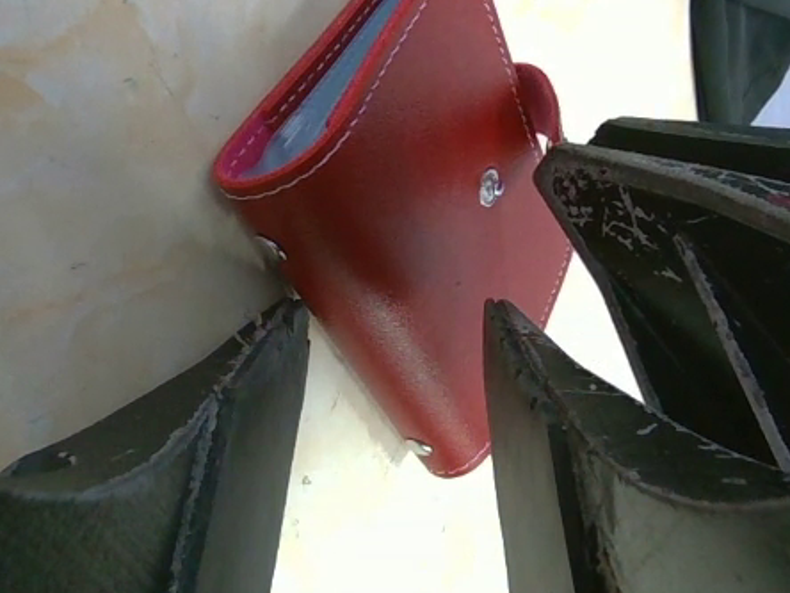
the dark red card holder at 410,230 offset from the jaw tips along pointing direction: 1.1 centimetres.
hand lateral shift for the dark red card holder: Right 0.5 centimetres.
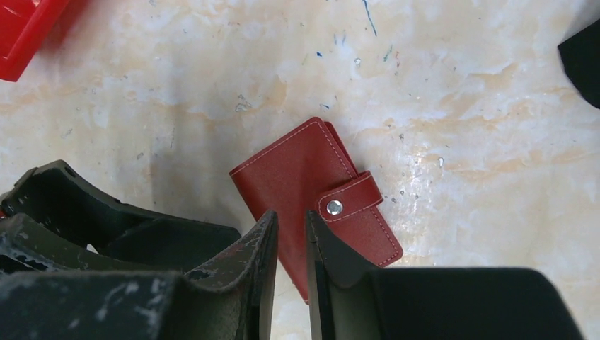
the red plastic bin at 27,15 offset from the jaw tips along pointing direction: 11.4 centimetres.
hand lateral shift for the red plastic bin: Left 16.4 centimetres.
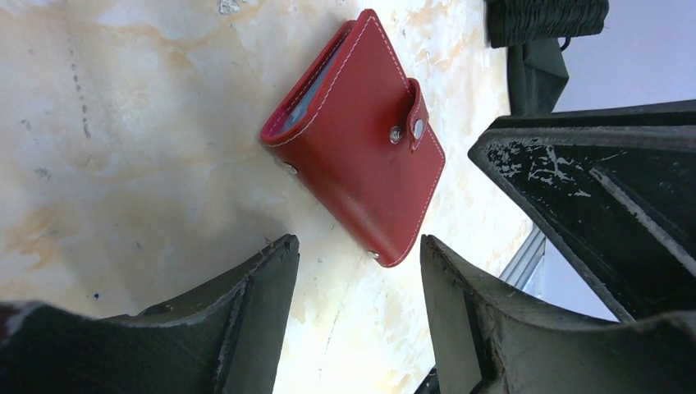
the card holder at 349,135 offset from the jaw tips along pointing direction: 3.0 centimetres.
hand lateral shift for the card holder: Left 0.2 centimetres.
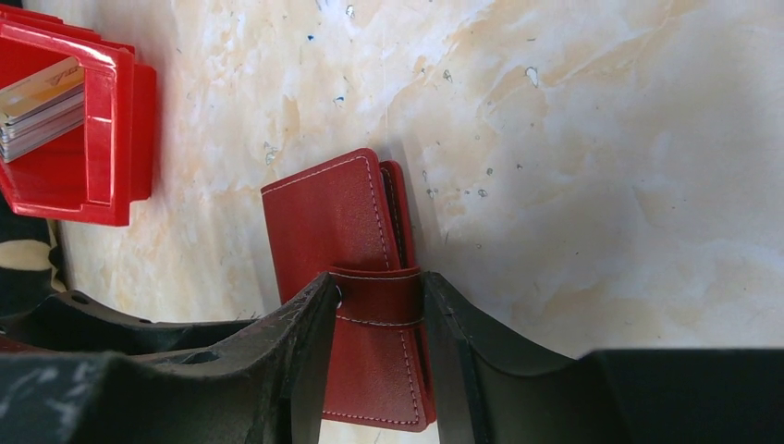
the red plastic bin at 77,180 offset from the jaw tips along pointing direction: 14.8 centimetres.
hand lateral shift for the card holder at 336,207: Left 1.8 centimetres.
